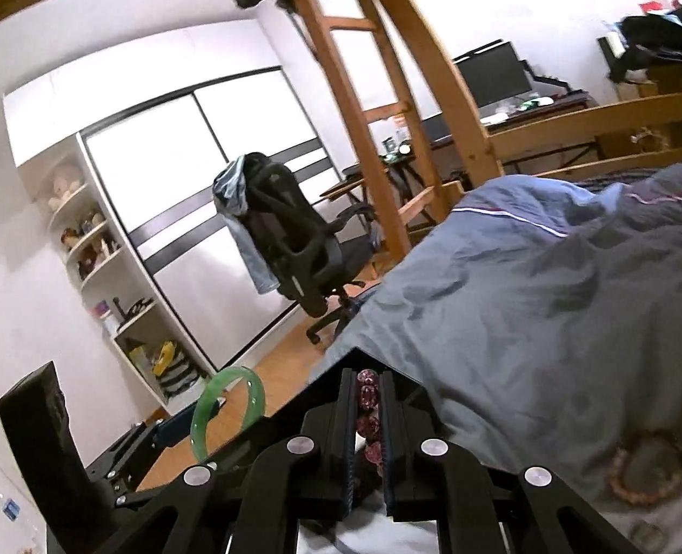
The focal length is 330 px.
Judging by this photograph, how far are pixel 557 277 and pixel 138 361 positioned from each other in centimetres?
230.0

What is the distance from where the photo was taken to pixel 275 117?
2.524 m

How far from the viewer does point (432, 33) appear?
2.382 feet

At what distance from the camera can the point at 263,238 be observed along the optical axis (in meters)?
1.547

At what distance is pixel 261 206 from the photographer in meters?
1.486

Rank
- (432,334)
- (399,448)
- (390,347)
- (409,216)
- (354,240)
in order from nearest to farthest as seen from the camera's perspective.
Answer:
(399,448) < (432,334) < (390,347) < (409,216) < (354,240)

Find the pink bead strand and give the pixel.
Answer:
[369,423]

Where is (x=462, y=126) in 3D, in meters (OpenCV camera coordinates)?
(0.332, -0.433, 0.835)

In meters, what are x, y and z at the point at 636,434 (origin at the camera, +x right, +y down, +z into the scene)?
(0.221, 0.114, 0.155)

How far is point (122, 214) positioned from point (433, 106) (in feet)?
7.003

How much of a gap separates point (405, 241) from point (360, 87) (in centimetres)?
199.7

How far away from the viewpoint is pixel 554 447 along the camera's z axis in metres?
0.209

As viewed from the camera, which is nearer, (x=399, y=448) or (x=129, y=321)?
(x=399, y=448)

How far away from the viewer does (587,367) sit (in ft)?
0.767

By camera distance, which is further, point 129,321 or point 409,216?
point 129,321

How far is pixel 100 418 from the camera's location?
72.38 inches

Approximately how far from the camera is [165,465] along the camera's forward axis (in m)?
1.523

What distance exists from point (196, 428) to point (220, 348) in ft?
6.614
